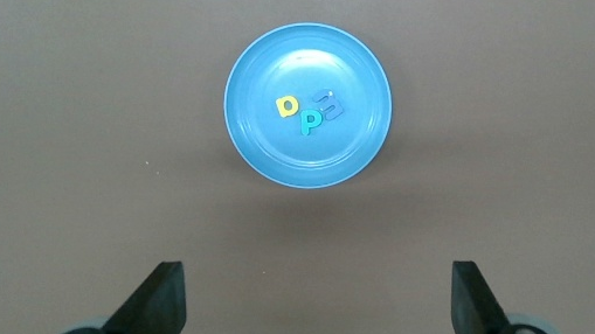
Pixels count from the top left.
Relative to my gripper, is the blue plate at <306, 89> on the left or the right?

left

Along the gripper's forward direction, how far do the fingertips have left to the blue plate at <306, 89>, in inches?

15.5

